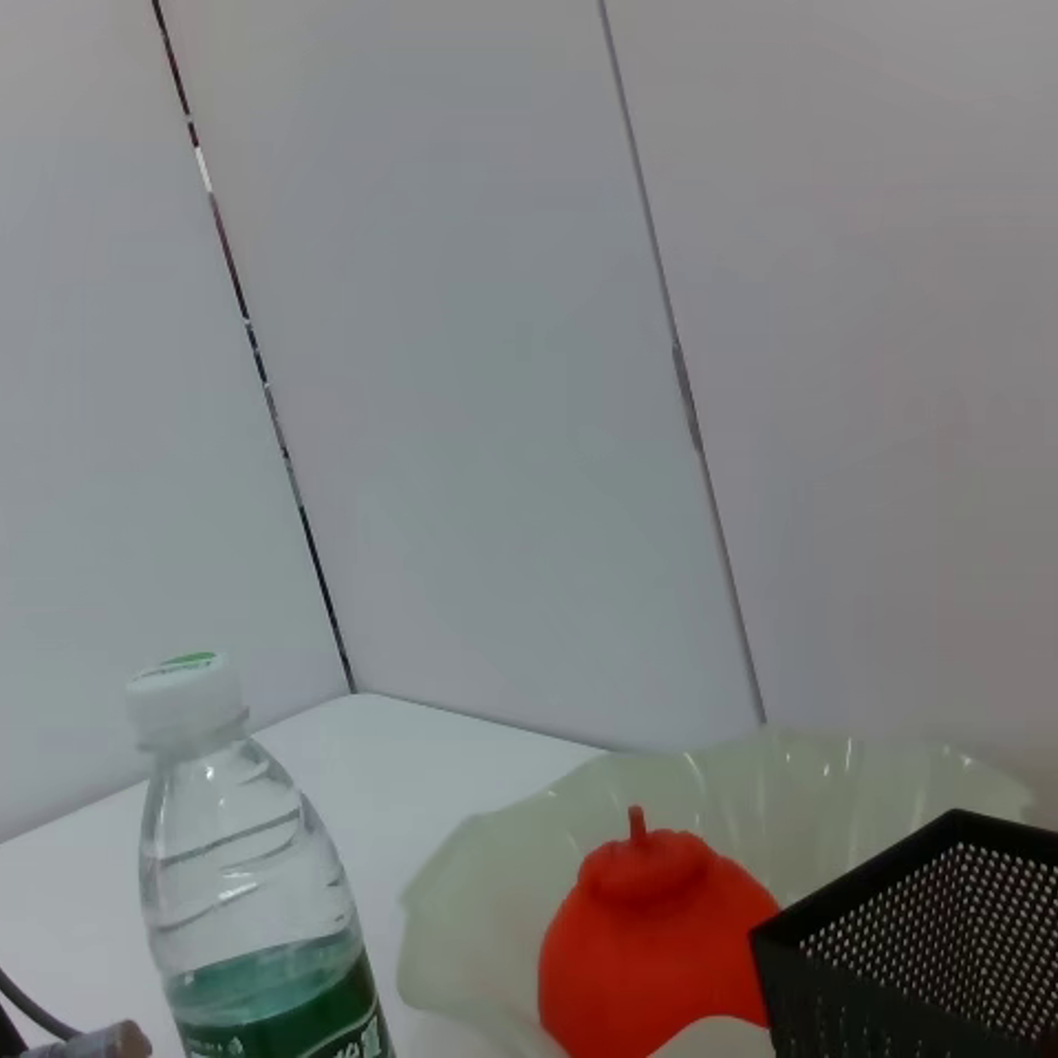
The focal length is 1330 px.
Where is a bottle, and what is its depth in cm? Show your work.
Location: (236, 880)
Edge pixels: (142, 894), (334, 845)
Size in the image = sqrt((334 - 142)^2 + (894 - 845)^2) = 198 px
Actual size: about 5.7 cm
Distance from the camera = focal length * actual size / size in the image = 1330 * 5.7 / 198 = 38.3 cm
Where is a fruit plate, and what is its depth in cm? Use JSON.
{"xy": [876, 794], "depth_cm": 50.1}
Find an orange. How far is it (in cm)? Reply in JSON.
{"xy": [644, 937], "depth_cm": 41.8}
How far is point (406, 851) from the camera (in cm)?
66.7
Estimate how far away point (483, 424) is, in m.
0.724
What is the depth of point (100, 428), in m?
0.874
